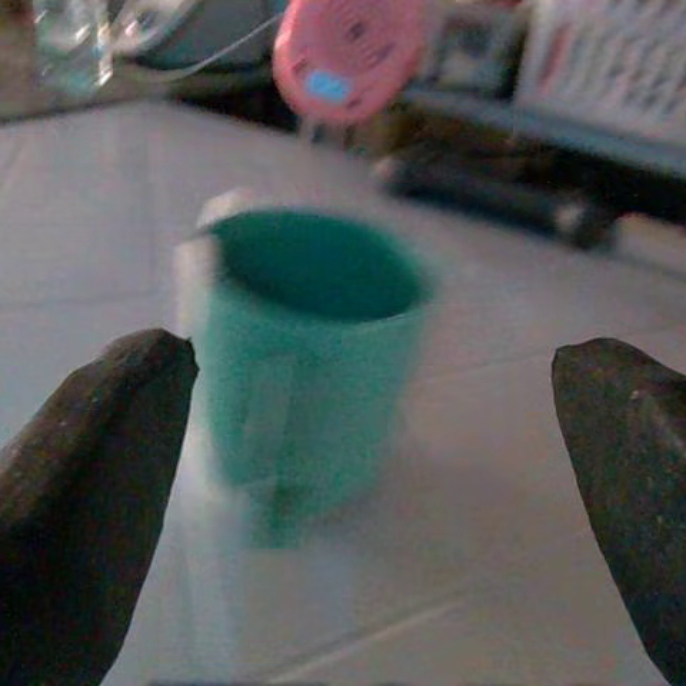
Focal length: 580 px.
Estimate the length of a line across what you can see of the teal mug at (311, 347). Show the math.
Physical span ≈ 11.0 cm
Edge pixels: (291, 526), (327, 215)
Span in pixels = √((327 − 291)² + (526 − 215)²) = 313 px
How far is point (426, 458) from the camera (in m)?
0.247
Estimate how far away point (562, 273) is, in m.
0.441
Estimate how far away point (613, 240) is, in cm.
47.8
